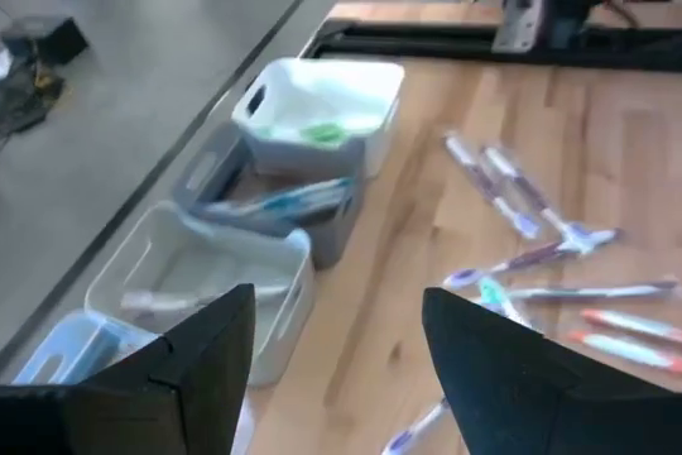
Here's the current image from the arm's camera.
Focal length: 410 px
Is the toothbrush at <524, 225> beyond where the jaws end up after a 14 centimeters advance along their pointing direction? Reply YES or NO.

YES

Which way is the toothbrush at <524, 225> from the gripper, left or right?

right

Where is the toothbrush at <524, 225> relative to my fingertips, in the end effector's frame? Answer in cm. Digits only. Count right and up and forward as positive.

(23.9, -9.3, 33.8)

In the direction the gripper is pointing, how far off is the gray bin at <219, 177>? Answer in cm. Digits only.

42.4

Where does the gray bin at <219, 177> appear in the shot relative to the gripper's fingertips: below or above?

above

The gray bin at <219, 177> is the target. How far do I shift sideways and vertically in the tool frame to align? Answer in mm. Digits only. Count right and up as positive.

(-120, -58)

